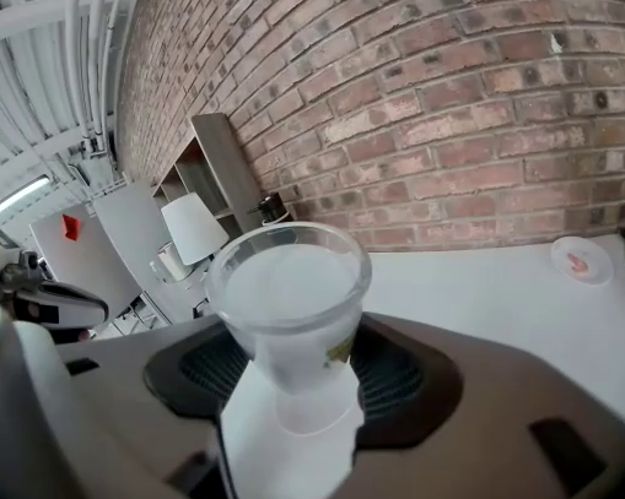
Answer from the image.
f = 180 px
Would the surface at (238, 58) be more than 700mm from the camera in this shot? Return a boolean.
false
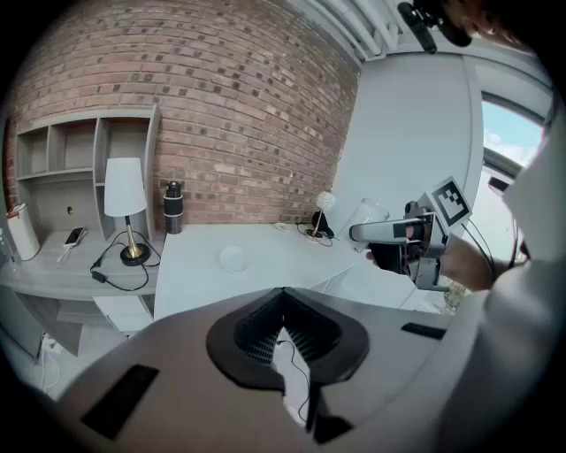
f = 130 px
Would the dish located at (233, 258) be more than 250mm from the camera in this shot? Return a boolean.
true
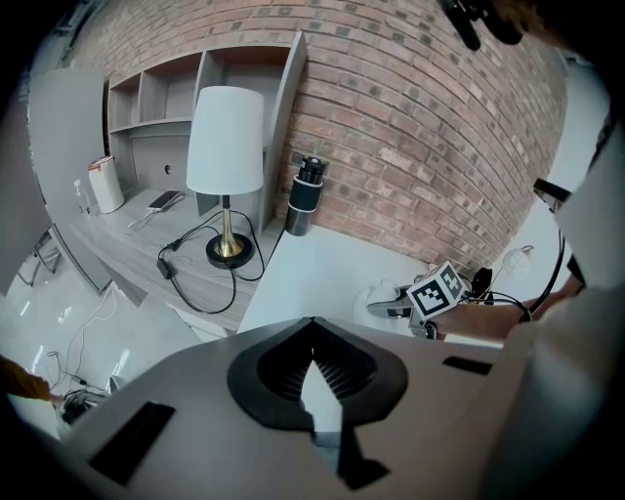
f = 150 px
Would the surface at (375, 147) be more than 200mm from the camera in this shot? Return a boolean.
true
